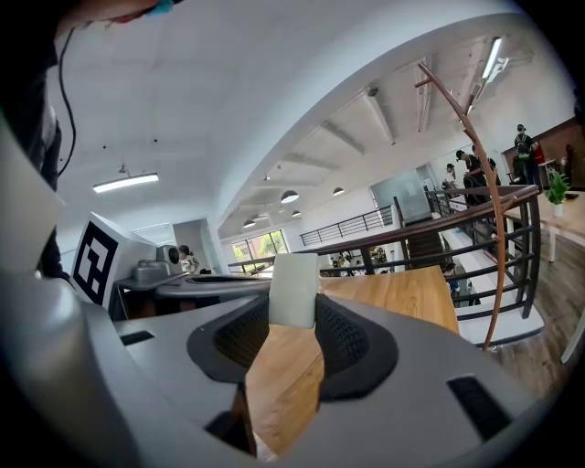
Prompt: I'm about to grab the food. How wide is it?
Response: 0.036 m

